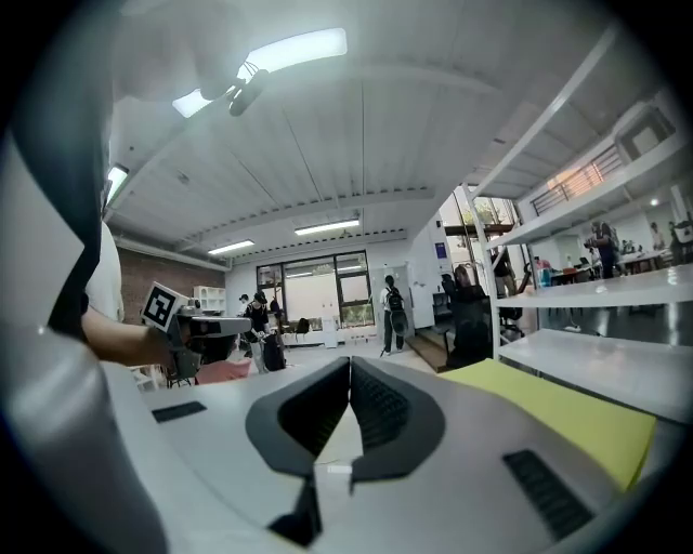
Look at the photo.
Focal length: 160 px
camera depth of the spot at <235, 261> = 4.46 m.
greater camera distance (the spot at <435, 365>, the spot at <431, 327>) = The spot at <431, 327>.
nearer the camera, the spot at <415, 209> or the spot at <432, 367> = The spot at <432, 367>.
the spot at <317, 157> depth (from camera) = 1.69 m.
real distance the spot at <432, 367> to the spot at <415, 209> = 2.97 m.
